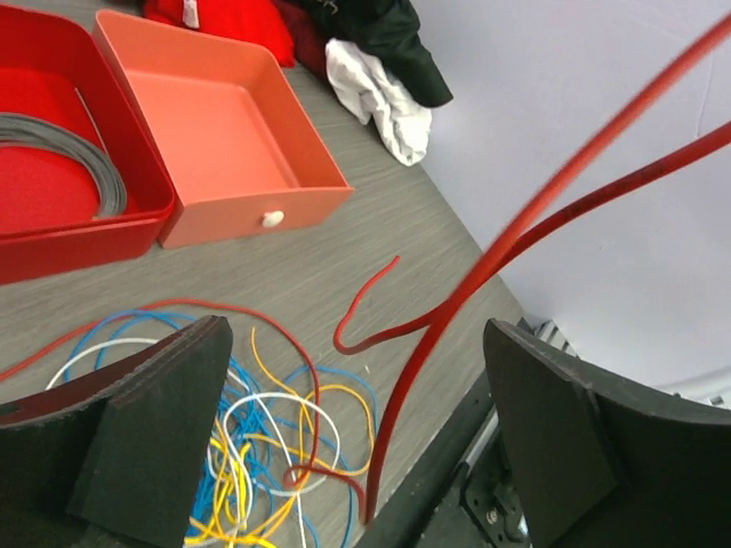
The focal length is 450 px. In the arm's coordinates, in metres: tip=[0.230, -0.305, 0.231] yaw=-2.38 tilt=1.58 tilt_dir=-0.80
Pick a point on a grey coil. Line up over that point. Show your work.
Grey coil: pixel (21, 130)
Where the gripper would land: (158, 481)
Gap right in the image ≈ -0.166 m
Gap up in the image ≈ 0.208 m
Image right, in the arm's axes = (cos(yaw), sin(yaw)) = (cos(-2.38), sin(-2.38)) = (-0.724, -0.690)
Image up, in the arm's axes = (-sin(yaw), cos(yaw)) = (0.690, -0.724)
Move = gap right · image right + gap up · image up = -0.166 · (-0.724, -0.690) + 0.208 · (0.690, -0.724) = (0.264, -0.036) m
Goal = tip + move = (0.230, -0.305) + (0.264, -0.036) = (0.494, -0.341) m
Distance to move = √(0.264² + (-0.036)²) = 0.266 m
Lined up to begin with (within 0.02 m)? 0.266 ≥ 0.02, so no
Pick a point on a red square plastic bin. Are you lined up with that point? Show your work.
Red square plastic bin: pixel (57, 79)
Where the gripper would land: (158, 481)
Gap right in the image ≈ -0.172 m
Gap up in the image ≈ 0.283 m
Image right, in the arm's axes = (cos(yaw), sin(yaw)) = (cos(-2.38), sin(-2.38)) = (-0.724, -0.690)
Image up, in the arm's axes = (-sin(yaw), cos(yaw)) = (0.690, -0.724)
Move = gap right · image right + gap up · image up = -0.172 · (-0.724, -0.690) + 0.283 · (0.690, -0.724) = (0.320, -0.086) m
Goal = tip + move = (0.230, -0.305) + (0.320, -0.086) = (0.550, -0.391) m
Distance to move = √(0.320² + (-0.086)²) = 0.331 m
Lined up (within 0.02 m)? 0.331 ≥ 0.02, so no
